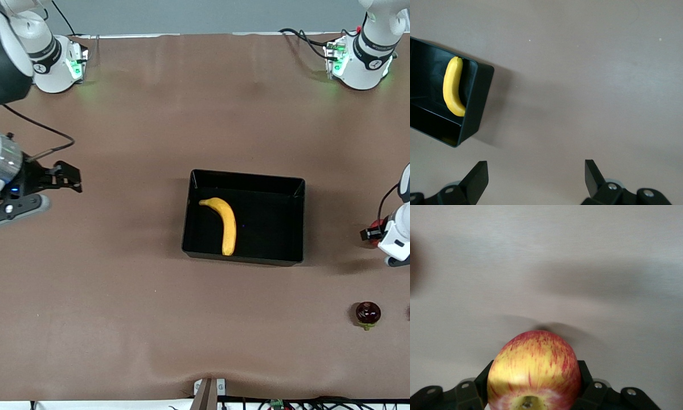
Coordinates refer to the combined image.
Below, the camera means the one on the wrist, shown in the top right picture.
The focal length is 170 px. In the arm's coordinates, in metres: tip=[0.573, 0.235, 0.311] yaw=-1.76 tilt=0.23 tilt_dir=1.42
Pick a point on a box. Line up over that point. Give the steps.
Box: pixel (474, 107)
Spot straight below the gripper: (567, 110)
Error right in the picture ≈ -0.249 m
Error up in the picture ≈ 0.015 m
Picture right, in the arm's axes = (cos(yaw), sin(yaw)) = (cos(-1.76), sin(-1.76)) = (-0.188, -0.982)
Picture up, in the arm's axes = (-sin(yaw), cos(yaw)) = (0.982, -0.188)
Move = error right · picture right + error up · picture up = -0.249 · (-0.188, -0.982) + 0.015 · (0.982, -0.188) = (0.062, 0.242) m
New position = tip + move = (0.573, 0.235) + (0.062, 0.242) = (0.635, 0.477) m
Length of the move = √(0.062² + 0.242²) = 0.250 m
Lined up before moving (within 0.02 m)? 0.250 ≥ 0.02, so no
